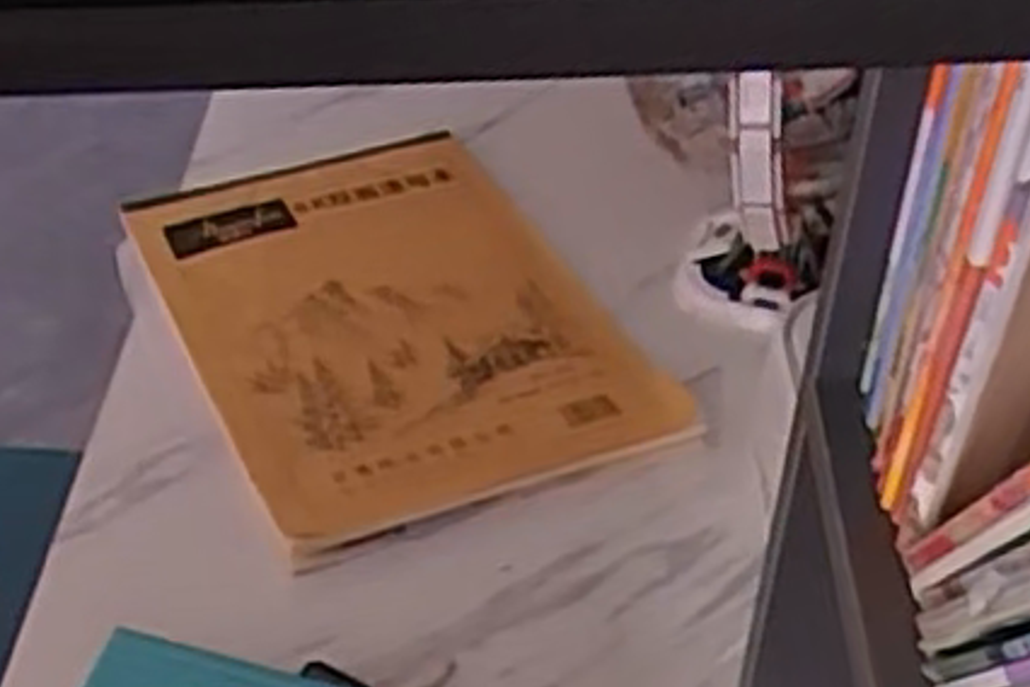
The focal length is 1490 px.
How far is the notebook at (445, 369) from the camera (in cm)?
98.0
